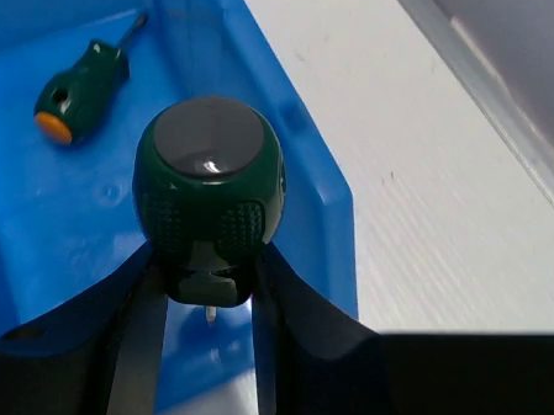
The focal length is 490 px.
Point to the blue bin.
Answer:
[249, 100]

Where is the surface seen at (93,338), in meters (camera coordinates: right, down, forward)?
(-0.028, 0.020, 0.071)

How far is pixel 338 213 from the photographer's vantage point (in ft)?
0.495

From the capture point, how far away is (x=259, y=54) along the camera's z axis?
16.2cm

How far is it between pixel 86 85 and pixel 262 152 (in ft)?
0.561

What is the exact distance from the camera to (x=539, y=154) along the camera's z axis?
0.306 m

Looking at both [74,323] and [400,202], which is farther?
[400,202]

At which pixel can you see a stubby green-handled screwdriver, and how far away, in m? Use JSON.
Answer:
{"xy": [209, 180], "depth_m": 0.098}

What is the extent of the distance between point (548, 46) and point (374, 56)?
9.8 cm

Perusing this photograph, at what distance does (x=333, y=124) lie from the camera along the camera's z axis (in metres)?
0.285

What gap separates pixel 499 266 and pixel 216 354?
0.167 meters

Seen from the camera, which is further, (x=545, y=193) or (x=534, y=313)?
(x=545, y=193)

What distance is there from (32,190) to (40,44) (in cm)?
9.4

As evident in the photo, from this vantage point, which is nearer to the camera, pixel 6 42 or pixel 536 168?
pixel 6 42

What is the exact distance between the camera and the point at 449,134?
293mm

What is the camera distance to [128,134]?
0.263 m

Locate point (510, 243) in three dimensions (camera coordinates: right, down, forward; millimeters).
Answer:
(127, 19, 276)

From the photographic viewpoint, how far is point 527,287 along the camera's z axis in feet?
0.882

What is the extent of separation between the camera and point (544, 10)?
284 mm
